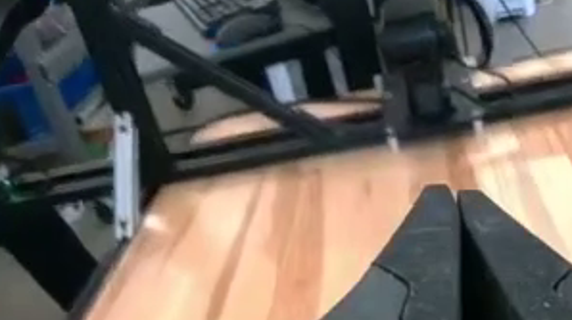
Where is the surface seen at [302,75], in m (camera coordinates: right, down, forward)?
(0.035, -0.160, 1.181)

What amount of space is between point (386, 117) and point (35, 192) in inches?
18.69

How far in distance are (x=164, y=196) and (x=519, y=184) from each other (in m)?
0.437

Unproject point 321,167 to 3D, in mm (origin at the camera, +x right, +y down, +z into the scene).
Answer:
(46, 9, 766)

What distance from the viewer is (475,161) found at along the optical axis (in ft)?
2.209

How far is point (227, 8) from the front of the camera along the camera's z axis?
1248mm

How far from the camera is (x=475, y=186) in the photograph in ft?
2.078

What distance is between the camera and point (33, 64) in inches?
92.20

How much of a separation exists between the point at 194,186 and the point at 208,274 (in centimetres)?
19.5

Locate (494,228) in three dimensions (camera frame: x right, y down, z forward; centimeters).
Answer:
(2.9, 1.0, 8.4)

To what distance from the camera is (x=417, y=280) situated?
7.1 cm

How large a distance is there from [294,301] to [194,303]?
100 millimetres

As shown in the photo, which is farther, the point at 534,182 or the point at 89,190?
the point at 89,190

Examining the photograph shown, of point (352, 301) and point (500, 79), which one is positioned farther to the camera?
point (500, 79)

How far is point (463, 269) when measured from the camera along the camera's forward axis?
0.268ft

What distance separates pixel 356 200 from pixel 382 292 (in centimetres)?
61.5

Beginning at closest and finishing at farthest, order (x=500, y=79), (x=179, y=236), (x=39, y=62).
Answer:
1. (x=179, y=236)
2. (x=500, y=79)
3. (x=39, y=62)

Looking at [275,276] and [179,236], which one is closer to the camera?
[275,276]

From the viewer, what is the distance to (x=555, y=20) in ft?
10.530

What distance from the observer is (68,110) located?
2457mm

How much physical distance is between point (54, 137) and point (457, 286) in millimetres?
2530

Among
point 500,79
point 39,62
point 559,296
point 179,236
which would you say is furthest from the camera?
point 39,62

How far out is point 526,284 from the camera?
6.8 cm
